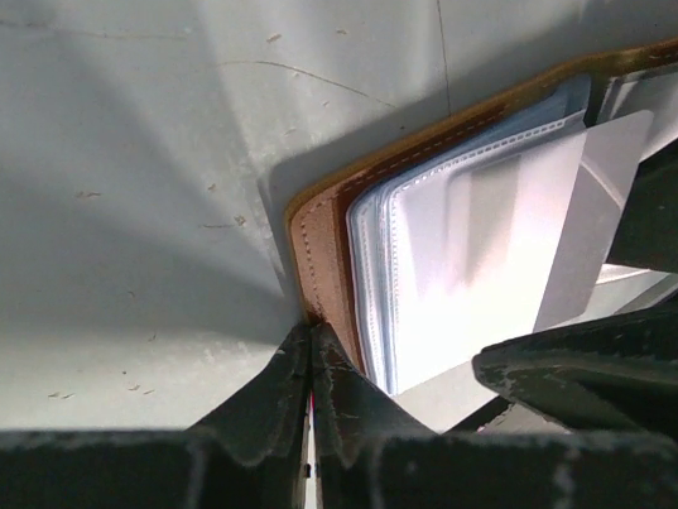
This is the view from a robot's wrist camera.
- What distance separates the surface at x=619, y=224 from the camera in centimetres?
- 16.4 cm
- Does the gap between the lens and the surface at x=308, y=110 exceed 4 cm? Reply YES or NO.
- YES
- From the camera's point of view, is the surface at x=96, y=461 or the surface at x=653, y=20 farther away?
- the surface at x=653, y=20
- Say the depth of the surface at x=636, y=185. Measure in centimetres.
- 15.3 cm
- I need to know: is the surface at x=567, y=310 nearer the camera than the surface at x=177, y=87 is? Reply YES or NO.
- NO
- Straight-line distance, the surface at x=653, y=20 to the surface at x=567, y=310 in centimetres?
- 8.8 cm
